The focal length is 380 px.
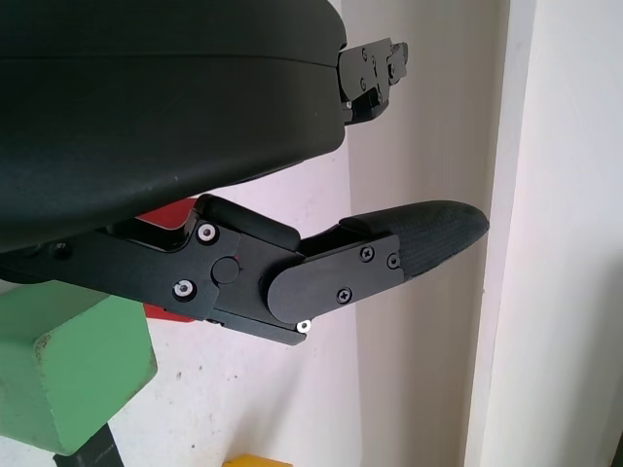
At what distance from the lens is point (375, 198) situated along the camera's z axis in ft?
2.129

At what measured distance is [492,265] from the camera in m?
0.584

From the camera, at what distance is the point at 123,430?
0.703 ft

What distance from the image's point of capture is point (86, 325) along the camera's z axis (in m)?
0.134

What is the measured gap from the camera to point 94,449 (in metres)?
0.190

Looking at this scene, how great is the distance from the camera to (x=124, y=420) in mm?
215

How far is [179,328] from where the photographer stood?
263 millimetres
